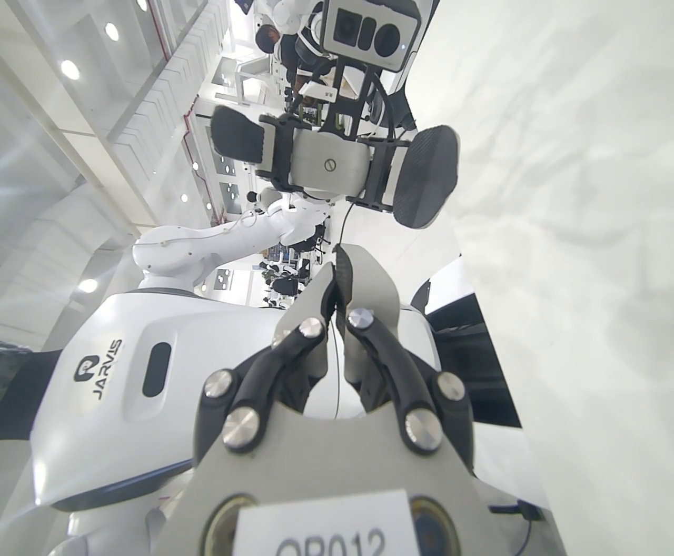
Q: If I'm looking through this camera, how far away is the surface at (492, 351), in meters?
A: 0.649
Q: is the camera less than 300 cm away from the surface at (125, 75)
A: No
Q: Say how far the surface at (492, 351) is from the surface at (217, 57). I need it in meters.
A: 7.751
